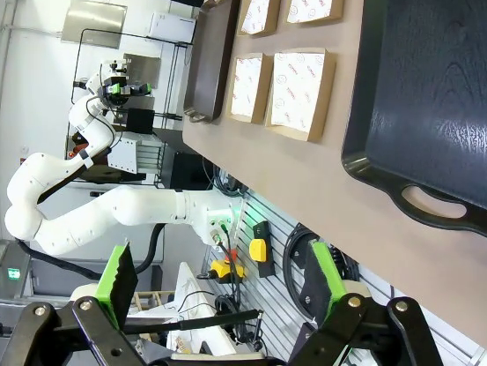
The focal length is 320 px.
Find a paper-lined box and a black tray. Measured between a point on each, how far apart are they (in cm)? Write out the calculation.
Paper-lined box: pixel (251, 74), depth ≈ 67.5 cm
Black tray: pixel (214, 35), depth ≈ 93.3 cm
Offset in the image plane ≈ 21.2 cm
Depth offset = 93.3 - 67.5 = 25.8 cm
Straight-line distance = √(offset in the image plane² + depth offset²) = √(21.2² + 25.8²) = 33.4 cm
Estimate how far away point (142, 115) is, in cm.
236.0
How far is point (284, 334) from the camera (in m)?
0.71
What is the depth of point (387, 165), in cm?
35.1
